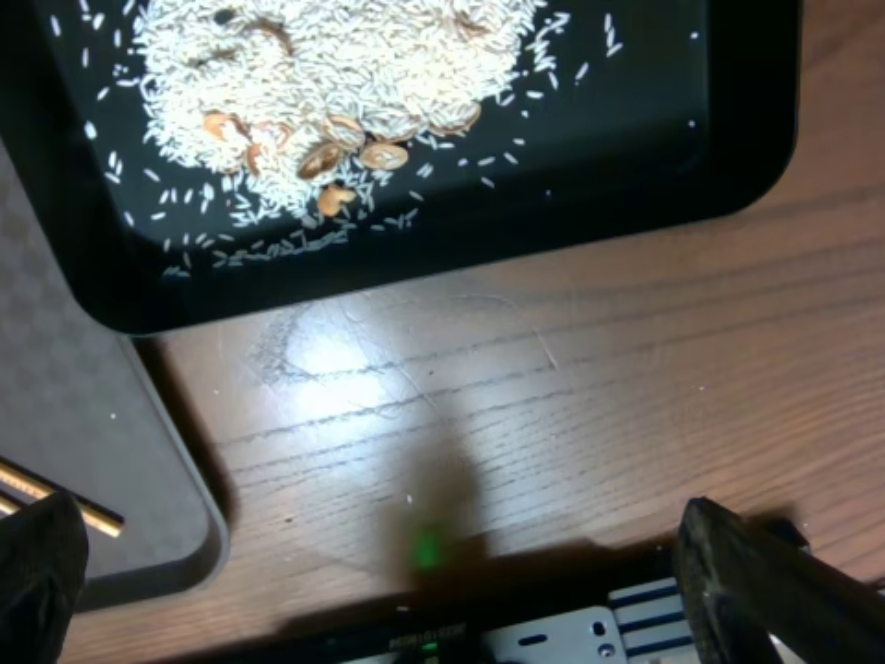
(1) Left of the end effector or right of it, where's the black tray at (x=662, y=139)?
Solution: Right, that's it.
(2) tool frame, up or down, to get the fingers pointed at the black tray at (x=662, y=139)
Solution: Shift up.
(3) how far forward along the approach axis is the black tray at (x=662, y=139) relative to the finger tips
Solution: About 0.179 m, forward only.
